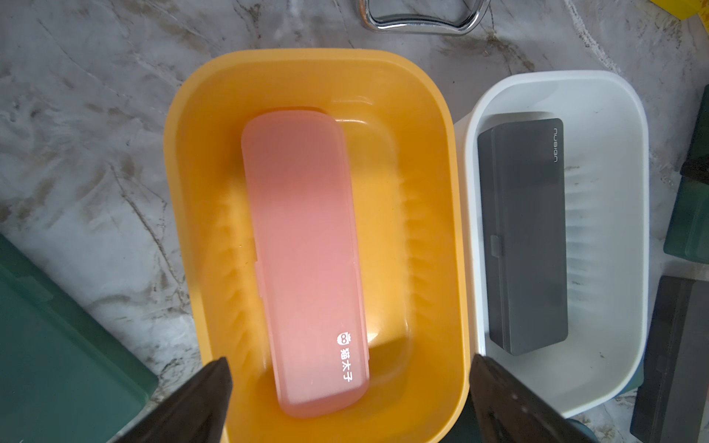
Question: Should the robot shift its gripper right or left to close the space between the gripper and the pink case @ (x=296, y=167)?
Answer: left

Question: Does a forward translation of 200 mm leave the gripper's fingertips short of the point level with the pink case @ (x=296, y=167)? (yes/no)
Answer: no

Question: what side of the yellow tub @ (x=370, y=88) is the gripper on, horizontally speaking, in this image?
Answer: left

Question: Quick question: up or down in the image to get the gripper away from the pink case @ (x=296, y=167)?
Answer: down

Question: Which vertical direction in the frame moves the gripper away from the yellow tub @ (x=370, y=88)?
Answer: down

